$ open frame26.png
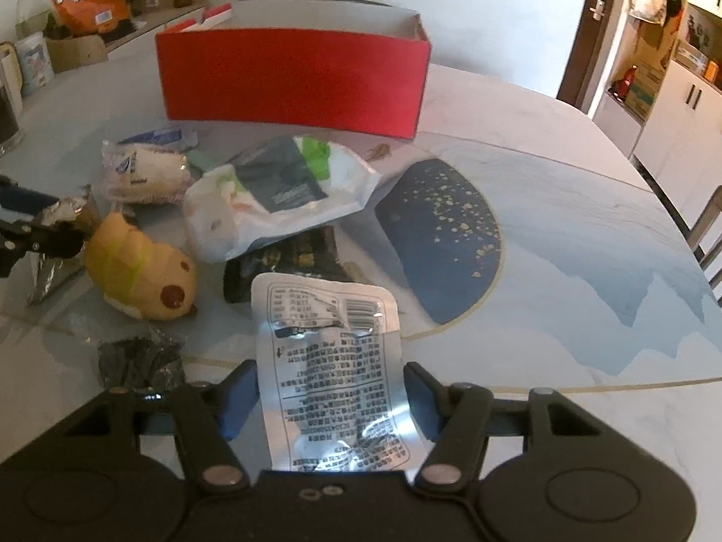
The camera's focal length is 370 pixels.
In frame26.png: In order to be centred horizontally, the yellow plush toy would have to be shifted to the right.
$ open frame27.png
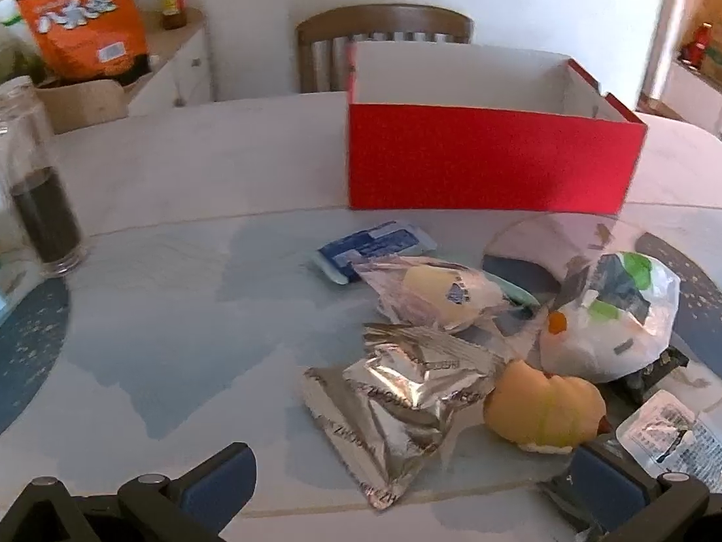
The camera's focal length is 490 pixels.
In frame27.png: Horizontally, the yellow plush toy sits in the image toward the right.
